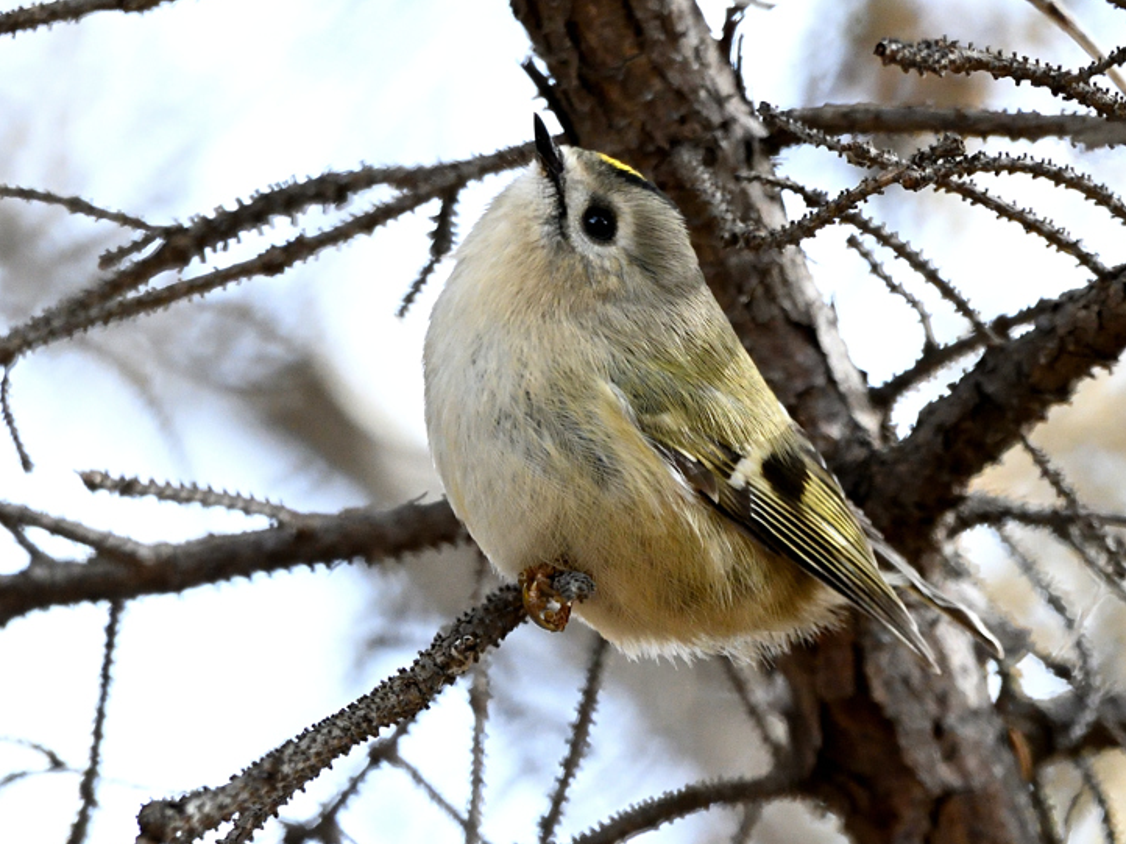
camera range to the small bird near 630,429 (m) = 0.259
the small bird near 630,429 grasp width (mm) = 41
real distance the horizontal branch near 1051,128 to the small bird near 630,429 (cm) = 6.5
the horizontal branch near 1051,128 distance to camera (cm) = 26.6
